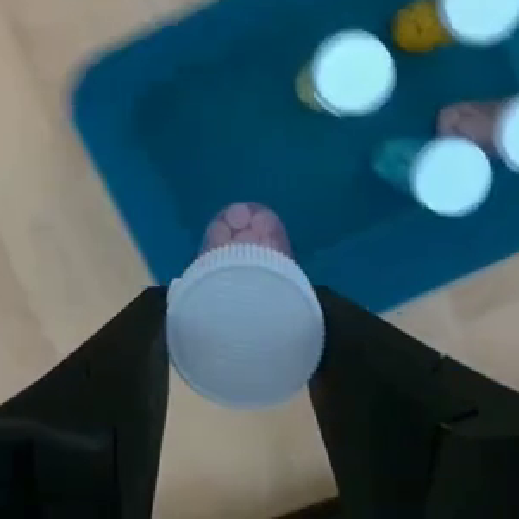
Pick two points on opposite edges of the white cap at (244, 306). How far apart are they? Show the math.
True size ~ 2.7 cm
Edge pixels: (244, 245), (244, 407)
Size in the image = 407 - 245 = 162 px
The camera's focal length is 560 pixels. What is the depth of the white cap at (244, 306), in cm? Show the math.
Depth = focal length * true size / size in the image = 560 * 2.7 / 162 = 9.3 cm
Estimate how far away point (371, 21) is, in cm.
23.9
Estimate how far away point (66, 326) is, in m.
0.269
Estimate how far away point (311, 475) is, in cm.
28.0
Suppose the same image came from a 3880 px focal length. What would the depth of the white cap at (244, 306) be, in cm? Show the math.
Depth = focal length * true size / size in the image = 3880 * 2.7 / 162 = 64.7 cm
